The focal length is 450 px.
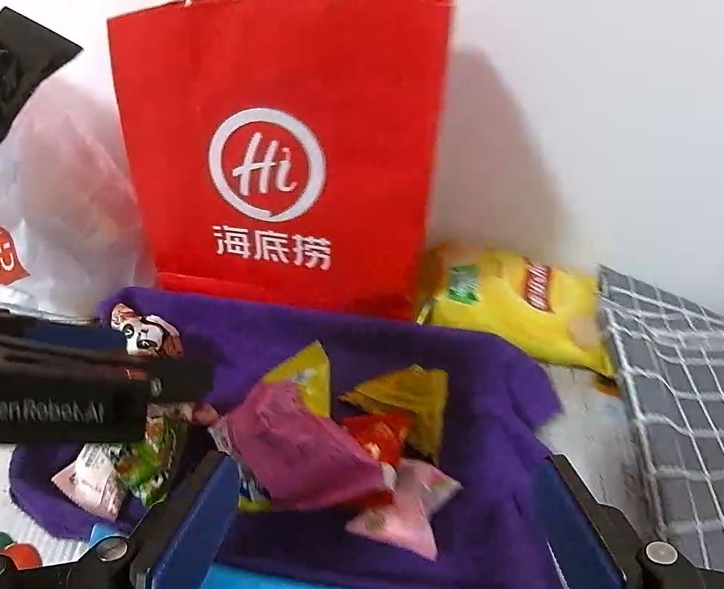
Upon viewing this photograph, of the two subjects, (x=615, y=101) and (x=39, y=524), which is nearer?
(x=39, y=524)

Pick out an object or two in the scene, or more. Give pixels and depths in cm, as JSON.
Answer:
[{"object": "plain white painted wall", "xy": [598, 61], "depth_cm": 31.4}]

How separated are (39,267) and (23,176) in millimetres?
84

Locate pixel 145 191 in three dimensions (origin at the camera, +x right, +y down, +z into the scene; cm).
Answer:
(-16.7, -8.2, 31.7)

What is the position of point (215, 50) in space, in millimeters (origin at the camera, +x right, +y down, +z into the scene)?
(-91, -152, 242)

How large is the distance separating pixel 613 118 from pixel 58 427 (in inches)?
17.26

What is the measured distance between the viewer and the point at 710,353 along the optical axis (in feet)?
1.190

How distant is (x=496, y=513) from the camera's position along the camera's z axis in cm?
23.4

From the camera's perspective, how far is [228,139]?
0.926 ft

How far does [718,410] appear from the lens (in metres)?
0.312

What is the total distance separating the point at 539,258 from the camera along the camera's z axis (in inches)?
17.37

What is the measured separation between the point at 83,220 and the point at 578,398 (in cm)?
44.6

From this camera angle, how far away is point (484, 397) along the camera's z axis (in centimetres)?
30.0

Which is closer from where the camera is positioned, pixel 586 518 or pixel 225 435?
pixel 586 518

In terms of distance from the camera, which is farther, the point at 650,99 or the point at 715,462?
the point at 650,99

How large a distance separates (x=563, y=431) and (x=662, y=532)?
115 mm

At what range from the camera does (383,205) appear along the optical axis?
295mm

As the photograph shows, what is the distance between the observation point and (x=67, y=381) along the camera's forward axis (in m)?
0.093
